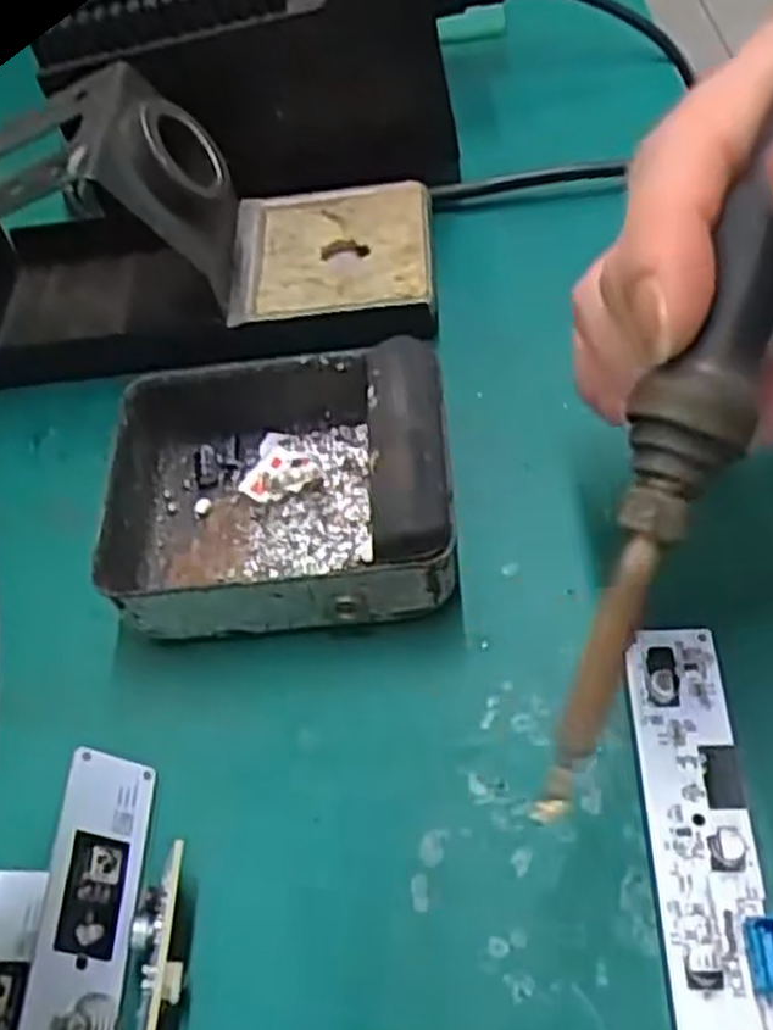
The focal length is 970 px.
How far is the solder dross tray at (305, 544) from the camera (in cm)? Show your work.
Edge pixels: (103, 498), (453, 498)
Physical span ≈ 9.8 cm
Apparent span = 453 - 103 = 350 px
Depth = focal length × physical span / apparent span = 970 × 9.8 / 350 = 27.2 cm
